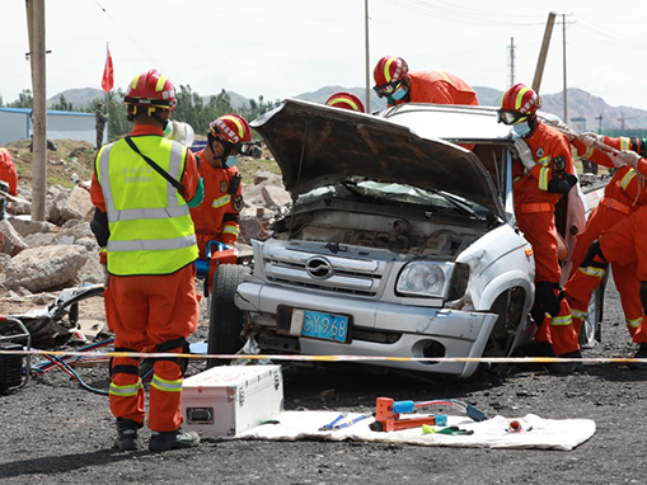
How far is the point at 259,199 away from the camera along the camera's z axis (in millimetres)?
25477

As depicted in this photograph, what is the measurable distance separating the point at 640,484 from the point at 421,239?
122 inches

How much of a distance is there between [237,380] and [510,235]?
2.47 metres

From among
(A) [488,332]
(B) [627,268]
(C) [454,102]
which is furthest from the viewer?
(C) [454,102]

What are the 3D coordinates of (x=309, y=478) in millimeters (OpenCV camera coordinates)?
(-70, 1169, 5491)

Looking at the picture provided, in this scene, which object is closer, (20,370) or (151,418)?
(151,418)

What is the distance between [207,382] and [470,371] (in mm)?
1898

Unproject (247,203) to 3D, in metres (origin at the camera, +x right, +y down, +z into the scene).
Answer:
(-1.67, -0.85, 24.03)

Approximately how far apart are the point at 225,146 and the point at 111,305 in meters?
2.81

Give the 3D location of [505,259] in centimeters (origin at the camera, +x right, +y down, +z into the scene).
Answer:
(127, 12, 777)

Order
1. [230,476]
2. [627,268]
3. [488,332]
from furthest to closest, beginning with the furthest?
1. [627,268]
2. [488,332]
3. [230,476]

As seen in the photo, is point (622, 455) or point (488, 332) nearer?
point (622, 455)

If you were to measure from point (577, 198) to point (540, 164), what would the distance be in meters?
1.14

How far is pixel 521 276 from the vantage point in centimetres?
799

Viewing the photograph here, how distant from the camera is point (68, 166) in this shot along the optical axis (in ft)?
129

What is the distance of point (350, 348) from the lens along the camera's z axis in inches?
288

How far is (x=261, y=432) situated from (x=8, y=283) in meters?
8.06

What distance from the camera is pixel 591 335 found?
990cm

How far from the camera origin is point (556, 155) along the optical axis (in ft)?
28.1

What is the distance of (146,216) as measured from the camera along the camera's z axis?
619cm

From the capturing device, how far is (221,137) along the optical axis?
8.83 meters

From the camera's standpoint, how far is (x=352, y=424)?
6665mm

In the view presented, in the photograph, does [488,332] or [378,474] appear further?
[488,332]
